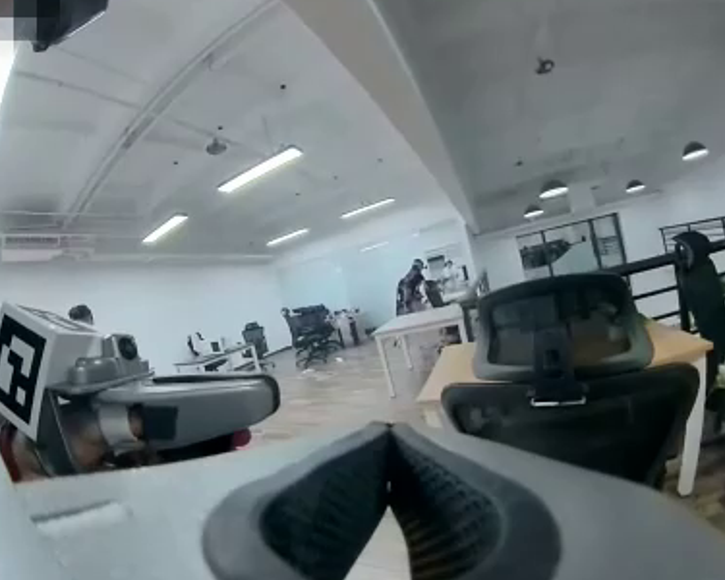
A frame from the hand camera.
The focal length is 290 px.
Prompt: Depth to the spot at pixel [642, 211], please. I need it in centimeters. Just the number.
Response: 571.8

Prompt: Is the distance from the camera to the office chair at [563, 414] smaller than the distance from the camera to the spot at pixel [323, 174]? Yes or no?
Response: yes

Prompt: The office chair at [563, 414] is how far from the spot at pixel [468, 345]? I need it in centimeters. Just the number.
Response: 137.1

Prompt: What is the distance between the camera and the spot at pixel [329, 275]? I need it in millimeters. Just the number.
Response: 6691

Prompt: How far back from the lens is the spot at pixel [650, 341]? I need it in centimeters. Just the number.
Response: 36.6

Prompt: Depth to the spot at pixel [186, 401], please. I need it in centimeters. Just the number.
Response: 14.9

